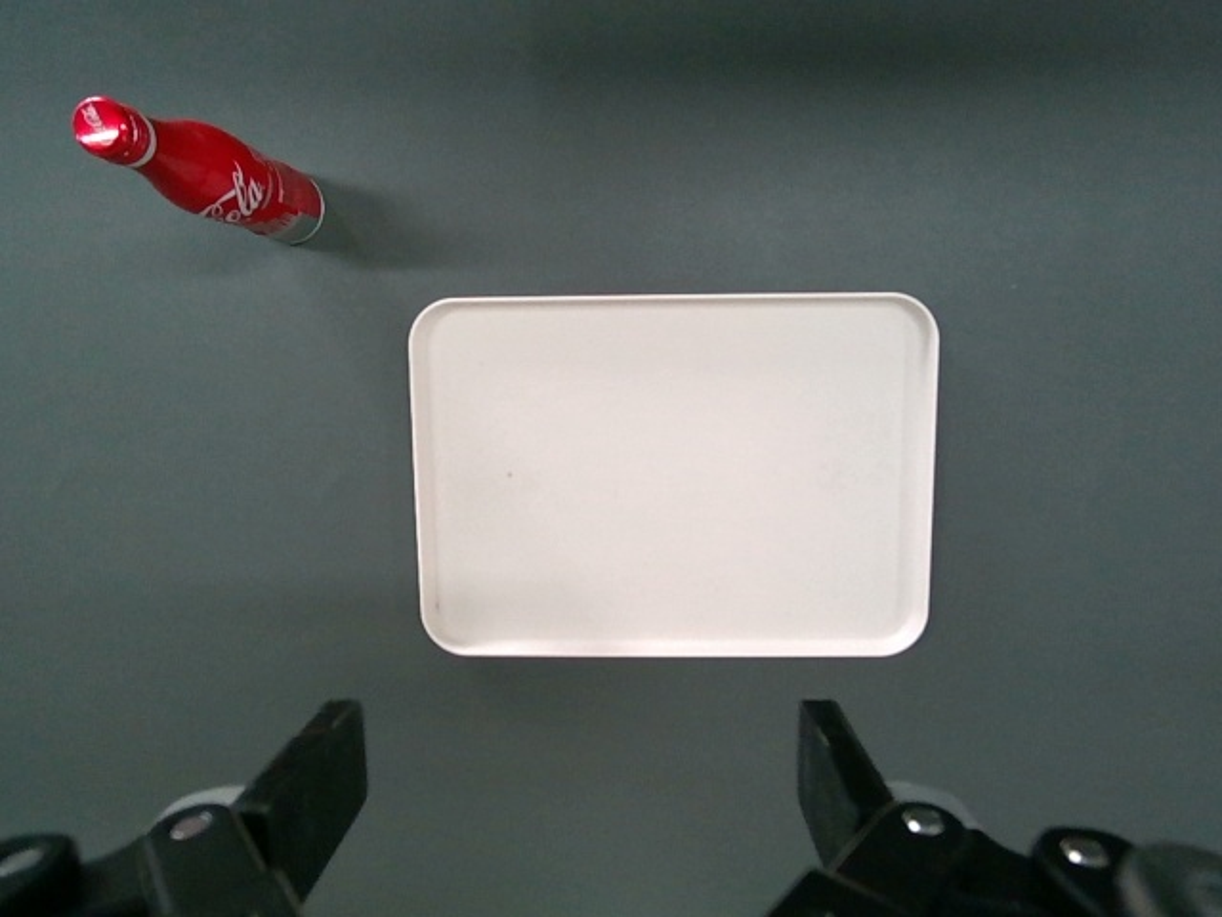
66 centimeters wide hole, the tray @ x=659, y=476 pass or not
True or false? True.
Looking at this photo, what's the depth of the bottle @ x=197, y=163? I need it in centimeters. 39.9 centimeters.
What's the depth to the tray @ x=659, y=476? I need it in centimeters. 54.2 centimeters.
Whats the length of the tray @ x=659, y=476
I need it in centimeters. 38.1 centimeters.
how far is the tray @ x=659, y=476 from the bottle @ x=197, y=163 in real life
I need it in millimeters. 345 millimeters.
